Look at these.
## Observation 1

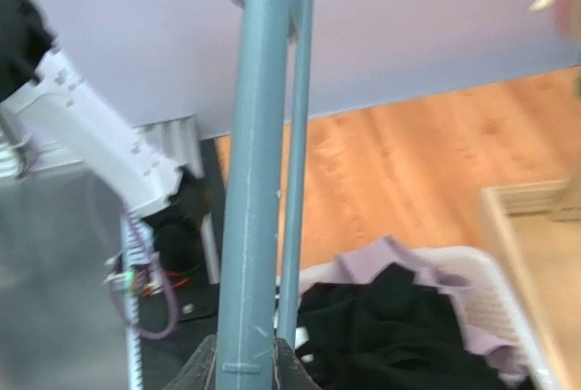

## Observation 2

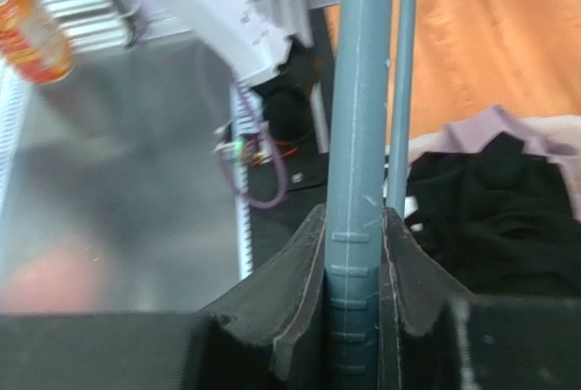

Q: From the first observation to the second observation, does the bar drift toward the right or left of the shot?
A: right
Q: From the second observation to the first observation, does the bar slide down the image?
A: yes
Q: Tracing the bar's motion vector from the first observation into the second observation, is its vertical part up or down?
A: up
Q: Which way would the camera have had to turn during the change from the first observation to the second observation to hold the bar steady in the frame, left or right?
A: right
